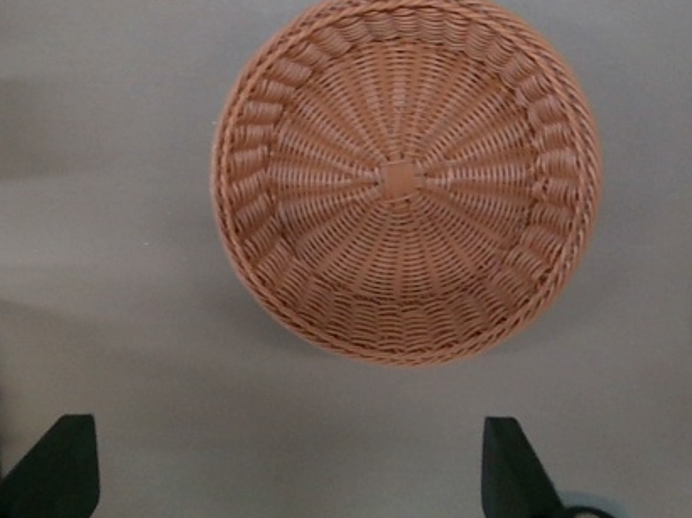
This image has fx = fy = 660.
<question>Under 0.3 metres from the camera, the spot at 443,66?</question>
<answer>no</answer>
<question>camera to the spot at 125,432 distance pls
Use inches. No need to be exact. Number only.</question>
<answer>25</answer>
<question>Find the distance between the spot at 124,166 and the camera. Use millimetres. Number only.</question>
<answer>560</answer>
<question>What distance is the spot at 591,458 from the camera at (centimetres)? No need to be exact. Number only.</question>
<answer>60</answer>
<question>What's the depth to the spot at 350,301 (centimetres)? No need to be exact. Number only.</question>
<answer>56</answer>
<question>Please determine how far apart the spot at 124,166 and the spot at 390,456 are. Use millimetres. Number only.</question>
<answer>355</answer>
